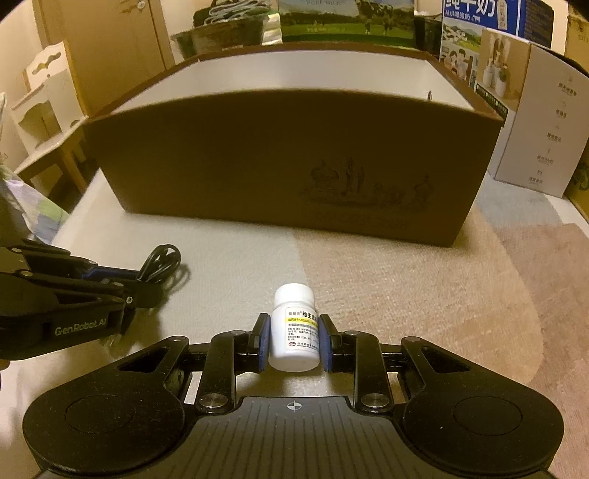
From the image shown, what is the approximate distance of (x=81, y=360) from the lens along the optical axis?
16.2 centimetres

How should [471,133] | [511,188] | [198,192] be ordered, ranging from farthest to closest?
[511,188] > [198,192] > [471,133]

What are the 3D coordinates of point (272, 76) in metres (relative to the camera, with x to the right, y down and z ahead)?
(-0.031, -0.261, 0.342)

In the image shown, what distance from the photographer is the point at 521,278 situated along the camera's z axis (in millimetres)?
178

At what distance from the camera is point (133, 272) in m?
0.18

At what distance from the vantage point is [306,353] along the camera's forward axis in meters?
0.12

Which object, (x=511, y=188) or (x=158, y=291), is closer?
(x=158, y=291)

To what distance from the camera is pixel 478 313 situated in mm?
165

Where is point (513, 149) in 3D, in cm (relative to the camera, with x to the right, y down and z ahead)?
(25.3, -12.2, 22.4)

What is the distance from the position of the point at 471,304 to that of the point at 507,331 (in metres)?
0.04

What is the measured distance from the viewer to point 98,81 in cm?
120.6

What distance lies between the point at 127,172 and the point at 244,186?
122mm

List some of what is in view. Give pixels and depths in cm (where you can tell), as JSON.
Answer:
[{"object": "white chair", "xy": [44, 114]}, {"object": "table cover", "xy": [405, 295], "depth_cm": 18.3}, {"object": "cable", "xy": [162, 260]}, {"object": "small white pill bottle", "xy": [293, 326], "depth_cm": 12.4}]

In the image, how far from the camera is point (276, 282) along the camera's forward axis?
19.9 cm

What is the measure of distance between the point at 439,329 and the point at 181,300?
18.7 cm

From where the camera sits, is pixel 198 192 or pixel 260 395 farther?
pixel 198 192

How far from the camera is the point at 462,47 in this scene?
328mm

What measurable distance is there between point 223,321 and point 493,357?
191 millimetres
